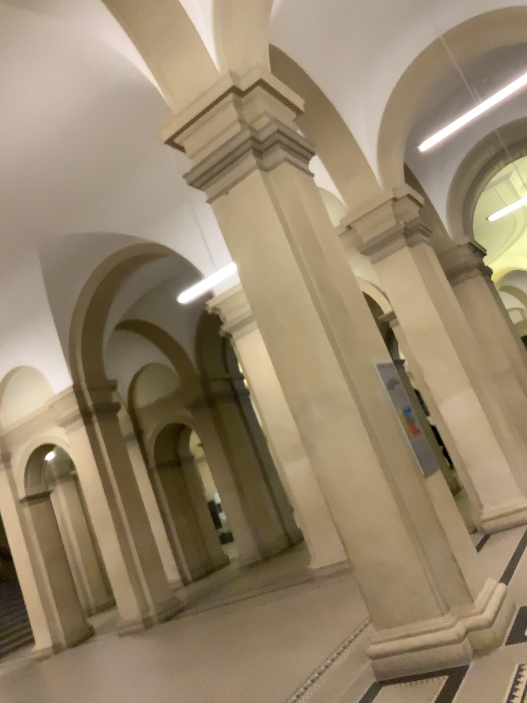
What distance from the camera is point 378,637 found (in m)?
4.23

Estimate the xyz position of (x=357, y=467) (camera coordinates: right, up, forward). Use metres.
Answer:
(0.70, -0.91, 4.36)

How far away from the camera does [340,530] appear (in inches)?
175

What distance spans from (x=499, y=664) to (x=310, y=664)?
1.73 metres

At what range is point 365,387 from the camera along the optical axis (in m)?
4.48

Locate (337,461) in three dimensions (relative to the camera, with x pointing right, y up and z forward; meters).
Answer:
(0.57, -0.88, 4.43)

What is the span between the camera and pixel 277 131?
4.98 metres

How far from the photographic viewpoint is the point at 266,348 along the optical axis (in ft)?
15.8

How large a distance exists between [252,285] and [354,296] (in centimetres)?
84

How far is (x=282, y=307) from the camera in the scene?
4715 mm

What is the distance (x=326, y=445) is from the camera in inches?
177

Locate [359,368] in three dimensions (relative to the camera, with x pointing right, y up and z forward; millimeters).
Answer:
(747, -183, 4520)

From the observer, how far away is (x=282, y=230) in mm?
4770

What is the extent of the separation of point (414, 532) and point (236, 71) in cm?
389

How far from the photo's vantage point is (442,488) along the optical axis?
15.0ft
